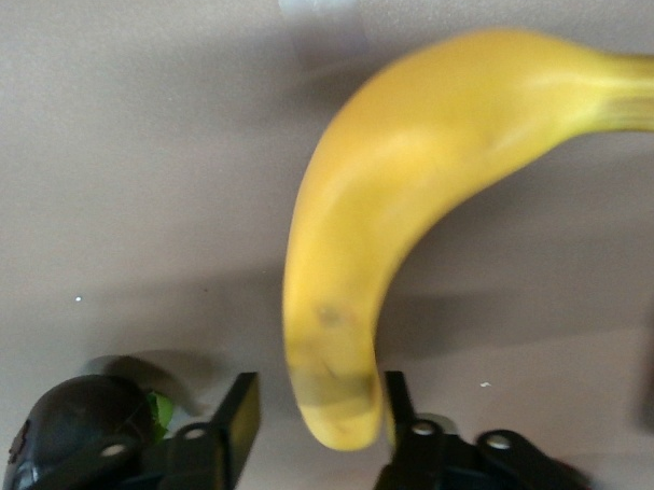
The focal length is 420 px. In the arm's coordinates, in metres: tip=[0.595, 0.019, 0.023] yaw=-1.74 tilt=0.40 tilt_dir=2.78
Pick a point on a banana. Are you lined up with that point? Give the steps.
Banana: pixel (432, 156)
Where the gripper would land: (321, 394)
Offset right in the picture ≈ 0.033 m
Offset up in the picture ≈ 0.101 m
Picture right, in the arm's axes = (cos(yaw), sin(yaw)) = (cos(-1.74), sin(-1.74)) = (-0.168, -0.986)
Picture up, in the arm's axes = (-sin(yaw), cos(yaw)) = (0.986, -0.168)
Move = offset right × picture right + offset up × picture up = 0.033 × (-0.168, -0.986) + 0.101 × (0.986, -0.168) = (0.094, -0.050) m
Target = tip + move = (0.595, 0.019) + (0.094, -0.050) = (0.689, -0.031) m
Distance to move = √(0.094² + (-0.050)²) = 0.106 m
Lined up (within 0.02 m)? 0.106 ≥ 0.02, so no
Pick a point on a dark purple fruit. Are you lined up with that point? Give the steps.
Dark purple fruit: pixel (81, 427)
Where the gripper would land: (321, 394)
Offset right in the picture ≈ -0.100 m
Offset up in the picture ≈ -0.016 m
Picture right, in the arm's axes = (cos(yaw), sin(yaw)) = (cos(-1.74), sin(-1.74)) = (-0.168, -0.986)
Picture up, in the arm's axes = (-sin(yaw), cos(yaw)) = (0.986, -0.168)
Move = offset right × picture right + offset up × picture up = -0.100 × (-0.168, -0.986) + (-0.016) × (0.986, -0.168) = (0.001, 0.101) m
Target = tip + move = (0.595, 0.019) + (0.001, 0.101) = (0.596, 0.120) m
Distance to move = √(0.001² + 0.101²) = 0.101 m
Lined up (within 0.02 m)? 0.101 ≥ 0.02, so no
